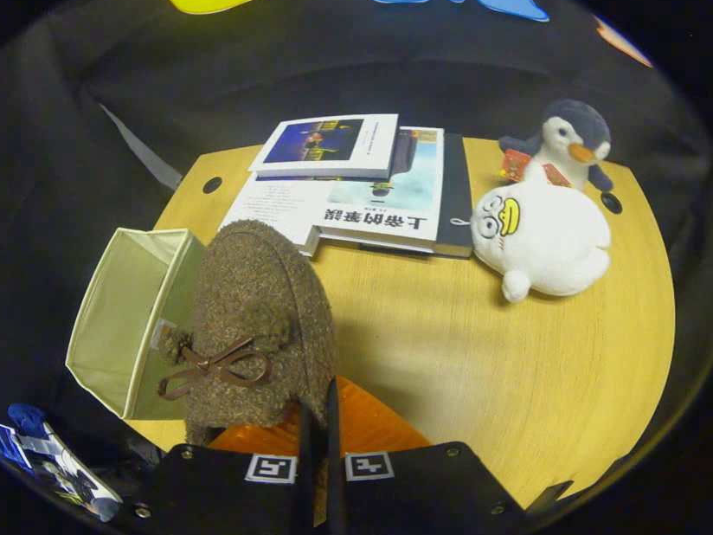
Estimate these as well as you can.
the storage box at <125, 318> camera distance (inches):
14.3
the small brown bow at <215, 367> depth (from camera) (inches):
4.2
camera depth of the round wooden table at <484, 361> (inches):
12.7
